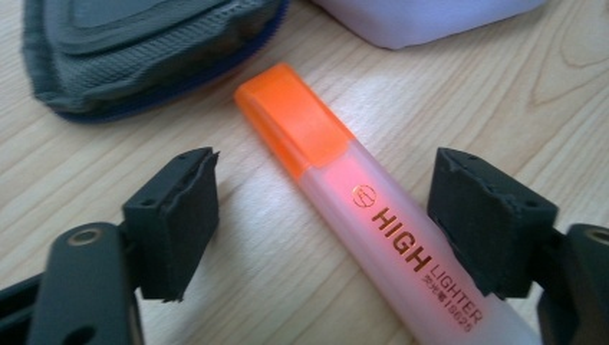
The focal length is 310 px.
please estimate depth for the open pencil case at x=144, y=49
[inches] ~4.1 inches
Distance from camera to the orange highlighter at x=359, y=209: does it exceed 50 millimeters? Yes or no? yes
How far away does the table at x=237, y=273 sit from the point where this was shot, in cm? ~9.6 centimeters
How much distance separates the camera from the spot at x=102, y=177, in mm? ~108 millimeters
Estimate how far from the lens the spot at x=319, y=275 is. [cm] ~9.6 centimeters
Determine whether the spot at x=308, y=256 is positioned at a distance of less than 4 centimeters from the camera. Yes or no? no
